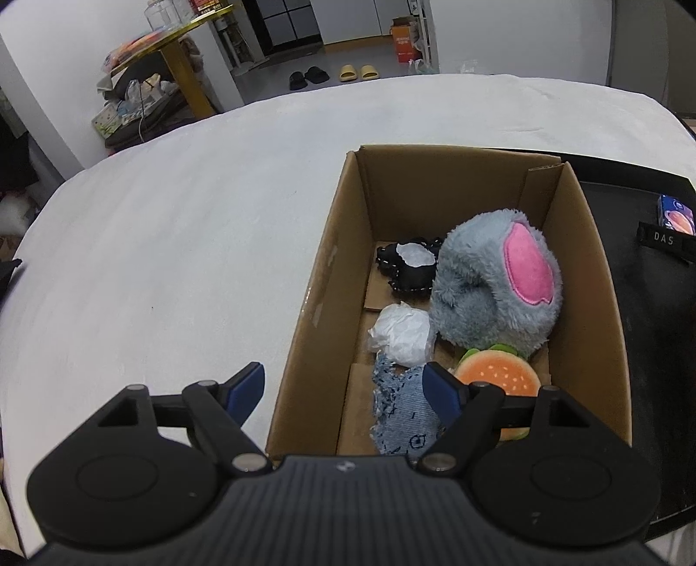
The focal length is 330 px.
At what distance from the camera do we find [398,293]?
0.722 ft

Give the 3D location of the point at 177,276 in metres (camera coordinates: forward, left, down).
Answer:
(0.316, 0.177, -0.011)

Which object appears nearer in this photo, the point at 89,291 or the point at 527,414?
the point at 527,414

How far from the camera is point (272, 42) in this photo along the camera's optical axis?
88.44 inches

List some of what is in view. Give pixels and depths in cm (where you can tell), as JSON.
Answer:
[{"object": "denim scrap", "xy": [403, 414], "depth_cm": 15.9}, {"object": "cardboard box", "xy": [331, 279], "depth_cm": 15.9}, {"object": "crumpled white paper wad", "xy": [403, 333], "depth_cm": 17.9}, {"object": "white-covered worktop", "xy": [174, 244], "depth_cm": 35.2}, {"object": "orange burger-shaped plush", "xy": [500, 377]}]

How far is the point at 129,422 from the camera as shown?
0.073 meters

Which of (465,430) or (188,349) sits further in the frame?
(188,349)

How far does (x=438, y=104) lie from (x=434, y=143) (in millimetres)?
111

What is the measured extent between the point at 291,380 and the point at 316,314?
1.32 inches

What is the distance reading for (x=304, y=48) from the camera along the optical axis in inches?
85.28

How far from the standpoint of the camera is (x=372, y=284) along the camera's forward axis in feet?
0.749

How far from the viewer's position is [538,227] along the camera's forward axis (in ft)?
0.650

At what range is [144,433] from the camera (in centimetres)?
5.9

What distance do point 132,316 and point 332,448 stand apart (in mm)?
269

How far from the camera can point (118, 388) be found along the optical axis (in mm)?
251

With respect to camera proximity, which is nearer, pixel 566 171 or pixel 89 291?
pixel 566 171

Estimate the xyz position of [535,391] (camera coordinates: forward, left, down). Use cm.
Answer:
(13.5, -9.5, 5.2)

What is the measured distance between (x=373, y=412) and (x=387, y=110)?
407mm
